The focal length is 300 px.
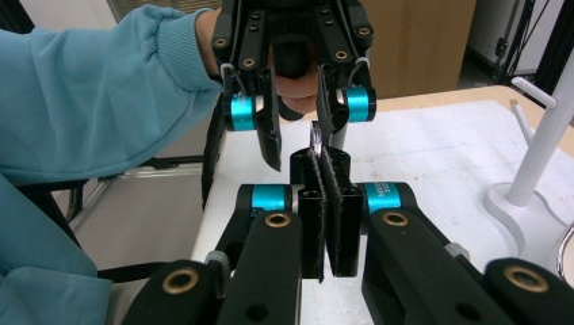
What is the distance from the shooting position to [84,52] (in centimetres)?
28.6

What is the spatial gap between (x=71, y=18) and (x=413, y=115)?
8.046 ft

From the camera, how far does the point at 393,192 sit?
3.44 inches

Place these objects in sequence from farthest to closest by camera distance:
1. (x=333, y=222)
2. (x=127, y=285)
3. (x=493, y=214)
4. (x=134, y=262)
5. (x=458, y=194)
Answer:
(x=134, y=262), (x=127, y=285), (x=458, y=194), (x=493, y=214), (x=333, y=222)

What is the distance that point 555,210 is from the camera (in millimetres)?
331

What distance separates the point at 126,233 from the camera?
1.417 metres

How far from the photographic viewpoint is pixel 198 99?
1.022ft

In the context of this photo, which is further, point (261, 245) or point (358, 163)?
point (358, 163)

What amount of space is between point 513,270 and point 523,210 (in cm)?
34.7

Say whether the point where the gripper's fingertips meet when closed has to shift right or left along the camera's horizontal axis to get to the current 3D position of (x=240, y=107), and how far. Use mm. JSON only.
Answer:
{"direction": "left", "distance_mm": 29}

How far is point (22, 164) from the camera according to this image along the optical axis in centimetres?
33.1

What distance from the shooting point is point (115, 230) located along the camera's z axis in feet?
4.719

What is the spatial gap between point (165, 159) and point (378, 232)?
1.982 metres

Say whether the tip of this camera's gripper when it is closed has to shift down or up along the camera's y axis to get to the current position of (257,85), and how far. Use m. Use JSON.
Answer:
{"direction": "up", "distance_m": 0.042}

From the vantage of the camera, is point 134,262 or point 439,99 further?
point 134,262

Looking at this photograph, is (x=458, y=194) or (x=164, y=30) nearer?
(x=164, y=30)

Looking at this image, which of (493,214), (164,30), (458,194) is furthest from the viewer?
(458,194)

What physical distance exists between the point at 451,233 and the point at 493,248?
0.040m

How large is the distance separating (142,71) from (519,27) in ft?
4.577

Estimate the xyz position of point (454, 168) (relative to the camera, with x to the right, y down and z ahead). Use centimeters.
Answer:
(23.4, 0.9, 40.9)

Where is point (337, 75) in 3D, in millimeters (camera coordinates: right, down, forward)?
(25, -42, 141)

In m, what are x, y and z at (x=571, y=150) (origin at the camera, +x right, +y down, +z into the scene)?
(0.420, -0.016, 0.430)

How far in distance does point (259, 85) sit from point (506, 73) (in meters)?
1.554

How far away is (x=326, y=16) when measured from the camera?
16.1 cm

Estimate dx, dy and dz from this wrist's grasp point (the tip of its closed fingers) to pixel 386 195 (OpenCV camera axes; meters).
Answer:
(0.021, 0.003, -0.026)

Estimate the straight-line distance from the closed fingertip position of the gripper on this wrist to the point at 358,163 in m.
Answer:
0.351

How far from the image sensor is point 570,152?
1.407 feet
